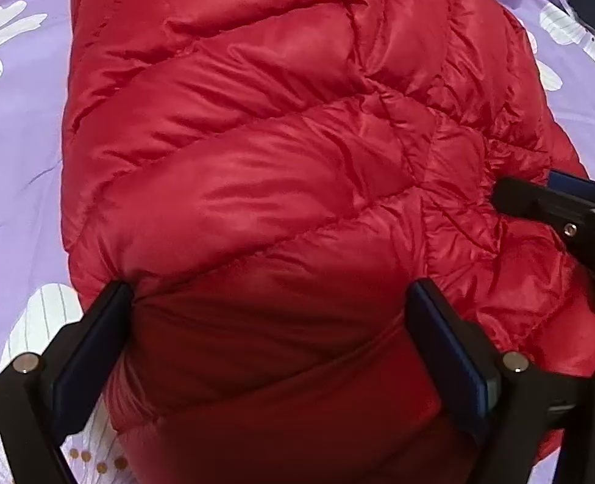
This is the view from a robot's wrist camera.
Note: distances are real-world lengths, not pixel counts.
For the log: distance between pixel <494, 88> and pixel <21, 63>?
369 millimeters
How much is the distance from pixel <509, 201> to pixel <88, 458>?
211 millimeters
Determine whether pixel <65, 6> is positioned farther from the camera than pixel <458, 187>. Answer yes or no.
yes
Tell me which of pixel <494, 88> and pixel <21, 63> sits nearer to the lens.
pixel <494, 88>
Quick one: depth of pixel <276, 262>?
96 millimeters
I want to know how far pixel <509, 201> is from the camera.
131 millimeters
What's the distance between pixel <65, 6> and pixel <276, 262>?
415 millimeters
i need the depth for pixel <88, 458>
132 millimeters
